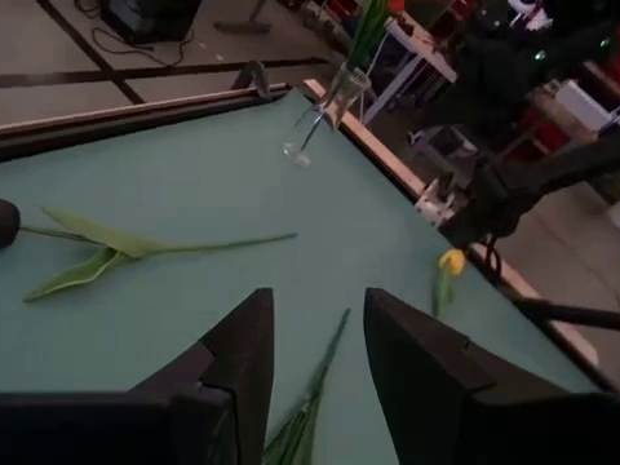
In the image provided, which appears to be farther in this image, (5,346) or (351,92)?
(351,92)

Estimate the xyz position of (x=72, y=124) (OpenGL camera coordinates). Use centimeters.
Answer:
(-22.2, 10.1, -37.7)

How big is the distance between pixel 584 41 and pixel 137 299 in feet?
1.654

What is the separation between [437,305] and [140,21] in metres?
2.243

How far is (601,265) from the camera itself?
450.6 cm

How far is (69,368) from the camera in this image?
0.262 m

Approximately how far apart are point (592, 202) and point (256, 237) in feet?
20.528

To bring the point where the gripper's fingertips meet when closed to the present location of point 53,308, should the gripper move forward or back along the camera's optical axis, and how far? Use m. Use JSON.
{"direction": "forward", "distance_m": 0.169}

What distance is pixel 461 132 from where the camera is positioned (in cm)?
301.7

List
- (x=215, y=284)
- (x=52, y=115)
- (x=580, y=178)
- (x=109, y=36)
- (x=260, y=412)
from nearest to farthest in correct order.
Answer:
(x=260, y=412), (x=215, y=284), (x=580, y=178), (x=52, y=115), (x=109, y=36)

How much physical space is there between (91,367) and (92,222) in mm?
112

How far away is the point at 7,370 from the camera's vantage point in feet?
0.789

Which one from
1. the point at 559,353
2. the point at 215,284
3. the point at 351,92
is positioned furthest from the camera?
the point at 559,353

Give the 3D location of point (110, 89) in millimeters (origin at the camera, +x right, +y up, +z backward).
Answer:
(-909, 649, -1843)

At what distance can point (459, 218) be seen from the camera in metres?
0.675

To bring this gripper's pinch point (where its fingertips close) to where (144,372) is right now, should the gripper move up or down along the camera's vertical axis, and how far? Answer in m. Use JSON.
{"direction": "down", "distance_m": 0.080}

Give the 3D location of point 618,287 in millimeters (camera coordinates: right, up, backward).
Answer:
(3067, -550, -4340)

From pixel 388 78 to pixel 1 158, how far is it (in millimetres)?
3389

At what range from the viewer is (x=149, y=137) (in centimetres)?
45.0

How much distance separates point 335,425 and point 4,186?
1.095 ft

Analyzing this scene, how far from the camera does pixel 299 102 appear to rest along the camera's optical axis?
0.706 meters

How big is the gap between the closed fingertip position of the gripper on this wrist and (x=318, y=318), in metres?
0.325

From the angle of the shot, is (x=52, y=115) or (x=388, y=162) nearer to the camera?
(x=388, y=162)

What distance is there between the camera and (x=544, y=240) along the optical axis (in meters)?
3.993

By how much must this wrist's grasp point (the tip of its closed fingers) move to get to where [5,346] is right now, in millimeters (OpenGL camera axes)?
(-194, -52, -137)

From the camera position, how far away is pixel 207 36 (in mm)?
2754

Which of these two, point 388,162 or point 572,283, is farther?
point 572,283
